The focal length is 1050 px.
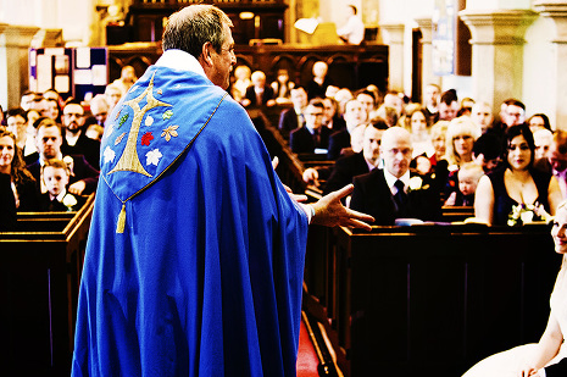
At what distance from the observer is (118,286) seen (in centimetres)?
307

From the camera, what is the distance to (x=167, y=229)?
9.85 feet

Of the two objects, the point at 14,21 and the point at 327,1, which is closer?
the point at 14,21

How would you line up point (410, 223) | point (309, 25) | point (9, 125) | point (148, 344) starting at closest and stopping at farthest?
point (148, 344), point (410, 223), point (9, 125), point (309, 25)

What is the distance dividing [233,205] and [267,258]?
195 mm

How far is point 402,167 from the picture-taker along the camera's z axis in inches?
246

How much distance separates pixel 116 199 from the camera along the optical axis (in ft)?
10.2

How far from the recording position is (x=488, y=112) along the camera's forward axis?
395 inches

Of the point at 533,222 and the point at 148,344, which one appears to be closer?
the point at 148,344

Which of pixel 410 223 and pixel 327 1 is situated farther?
pixel 327 1

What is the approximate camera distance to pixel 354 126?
9.79m

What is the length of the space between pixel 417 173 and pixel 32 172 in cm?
292

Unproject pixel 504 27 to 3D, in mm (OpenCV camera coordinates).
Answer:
(2288, -1674, 11110)

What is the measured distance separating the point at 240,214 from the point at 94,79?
1274 cm

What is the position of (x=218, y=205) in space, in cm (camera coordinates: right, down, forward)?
(-18, 5, 300)

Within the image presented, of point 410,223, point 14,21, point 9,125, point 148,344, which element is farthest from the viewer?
point 14,21

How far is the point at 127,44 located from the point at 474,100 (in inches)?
340

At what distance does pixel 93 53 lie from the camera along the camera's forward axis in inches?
605

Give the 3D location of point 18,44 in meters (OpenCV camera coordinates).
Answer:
(-4.15, -2.26, 16.29)

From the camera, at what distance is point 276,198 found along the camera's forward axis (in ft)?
10.3

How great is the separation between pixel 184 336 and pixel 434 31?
12583mm

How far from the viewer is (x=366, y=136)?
6.98m

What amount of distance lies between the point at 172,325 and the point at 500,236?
9.72ft
